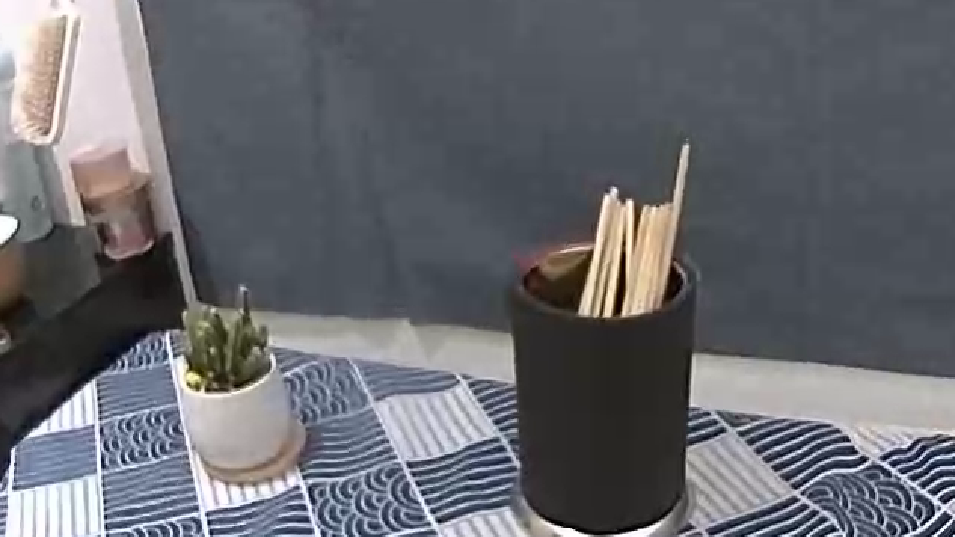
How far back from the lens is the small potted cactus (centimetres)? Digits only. 60.3
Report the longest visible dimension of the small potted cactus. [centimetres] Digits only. 12.4
